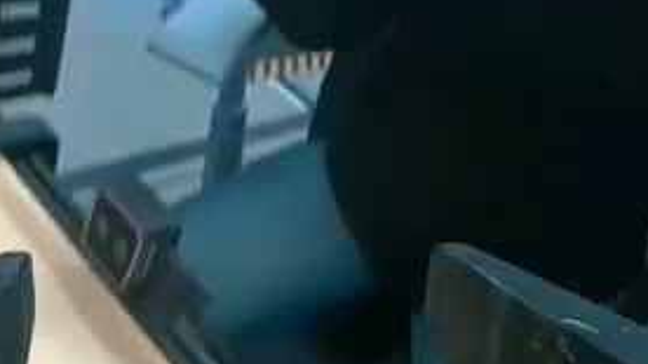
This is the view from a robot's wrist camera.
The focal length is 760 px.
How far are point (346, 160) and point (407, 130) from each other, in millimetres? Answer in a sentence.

Taking depth into account, point (346, 160) and point (407, 130) are 107 millimetres apart.

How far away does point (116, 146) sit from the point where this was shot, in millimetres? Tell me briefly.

The camera is separated from point (116, 146) by 1952 millimetres.

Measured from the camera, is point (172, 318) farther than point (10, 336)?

yes

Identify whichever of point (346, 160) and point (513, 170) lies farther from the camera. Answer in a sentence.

Depth comparison of point (346, 160) and point (513, 170): the farther is point (346, 160).

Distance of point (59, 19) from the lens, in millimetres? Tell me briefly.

The camera depth at point (59, 19) is 781 millimetres.

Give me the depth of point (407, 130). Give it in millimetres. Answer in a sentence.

From where the picture was taken, point (407, 130) is about 800 millimetres away.

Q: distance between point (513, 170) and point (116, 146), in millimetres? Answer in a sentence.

Taking depth into account, point (513, 170) and point (116, 146) are 1407 millimetres apart.

